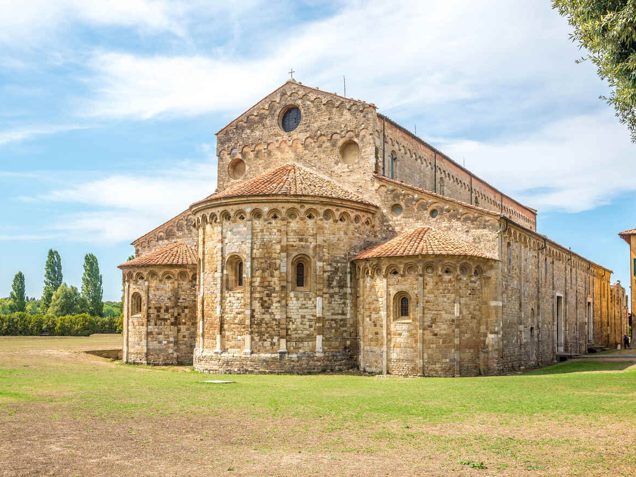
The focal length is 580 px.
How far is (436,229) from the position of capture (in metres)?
25.1

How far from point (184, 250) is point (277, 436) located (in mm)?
19890

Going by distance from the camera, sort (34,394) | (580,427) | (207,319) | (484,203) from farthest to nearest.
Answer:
(484,203) → (207,319) → (34,394) → (580,427)

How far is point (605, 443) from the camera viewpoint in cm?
1045

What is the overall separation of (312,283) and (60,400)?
11378 millimetres

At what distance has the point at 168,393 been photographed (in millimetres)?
16709

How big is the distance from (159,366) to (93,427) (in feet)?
55.0

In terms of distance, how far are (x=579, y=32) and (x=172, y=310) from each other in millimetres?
21759

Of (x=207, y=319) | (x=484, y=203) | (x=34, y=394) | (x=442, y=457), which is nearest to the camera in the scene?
(x=442, y=457)

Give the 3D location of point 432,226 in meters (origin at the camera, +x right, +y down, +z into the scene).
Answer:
(5.04, -0.51, 25.18)

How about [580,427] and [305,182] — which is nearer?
[580,427]

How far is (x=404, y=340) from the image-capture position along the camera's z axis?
22665mm

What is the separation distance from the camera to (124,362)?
2916 cm

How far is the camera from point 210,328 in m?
24.8

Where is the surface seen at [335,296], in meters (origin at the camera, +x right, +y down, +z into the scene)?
(0.76, 2.45, 24.46)

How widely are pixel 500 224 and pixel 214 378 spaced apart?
42.9ft

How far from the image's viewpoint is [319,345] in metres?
23.8

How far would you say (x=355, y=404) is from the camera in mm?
14974

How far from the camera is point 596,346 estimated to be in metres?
41.8

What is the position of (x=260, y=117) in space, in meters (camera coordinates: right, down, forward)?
(-3.02, -6.35, 30.35)

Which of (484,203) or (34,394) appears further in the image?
(484,203)

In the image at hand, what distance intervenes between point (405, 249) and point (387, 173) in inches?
260

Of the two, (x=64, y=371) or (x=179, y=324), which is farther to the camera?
(x=179, y=324)
